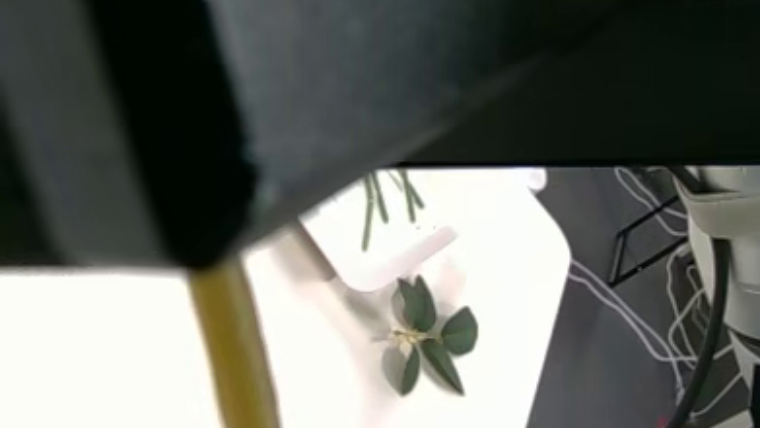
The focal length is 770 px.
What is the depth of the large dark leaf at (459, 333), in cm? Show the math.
Physical size ≈ 4.1 cm
Edges: (459, 310), (459, 355)
Apparent size = 355 - 310 = 45 px
Distance from the camera = focal length * physical size / apparent size = 770 * 4.1 / 45 = 70.2 cm
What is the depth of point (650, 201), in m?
4.190
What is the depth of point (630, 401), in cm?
270.3
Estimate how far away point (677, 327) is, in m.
3.407
